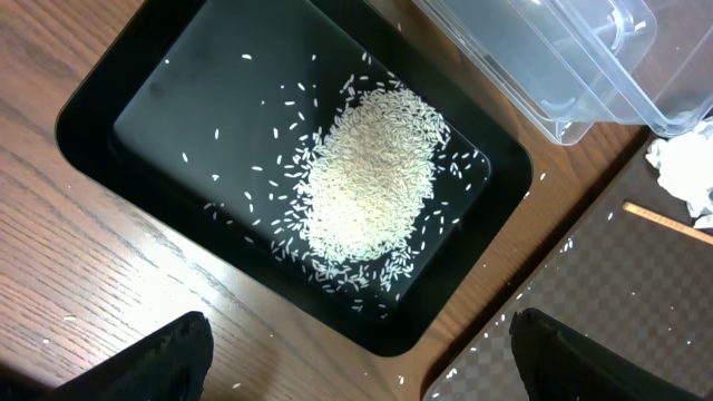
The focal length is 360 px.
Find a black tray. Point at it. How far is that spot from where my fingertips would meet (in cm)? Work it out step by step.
Where the fingertips would meet: at (355, 329), depth ≈ 9.5 cm
Black tray: at (174, 87), depth ≈ 24.7 cm
Ahead = object depth − fingertip depth = 24.7 − 9.5 = 15.2 cm
Right of the fingertips ≈ -12.6 cm
Down from the fingertips ≈ -11.2 cm
Total distance = √(ahead² + right² + down²) = √(15.2² + (-12.6)² + (-11.2)²) = 22.7 cm
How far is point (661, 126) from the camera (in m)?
0.22
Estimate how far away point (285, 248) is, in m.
0.28
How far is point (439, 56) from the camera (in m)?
0.28
